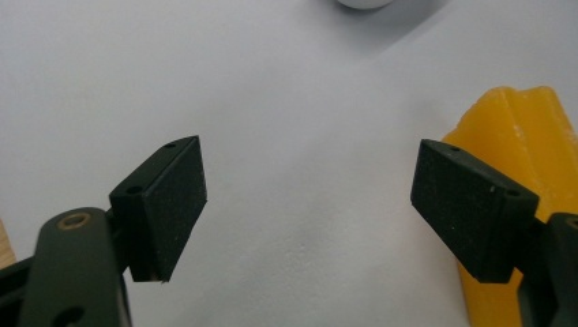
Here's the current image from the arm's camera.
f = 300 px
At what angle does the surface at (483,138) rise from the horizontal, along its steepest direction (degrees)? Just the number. 85
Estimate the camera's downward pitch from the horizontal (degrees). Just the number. 65
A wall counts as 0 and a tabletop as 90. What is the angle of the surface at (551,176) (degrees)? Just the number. 88
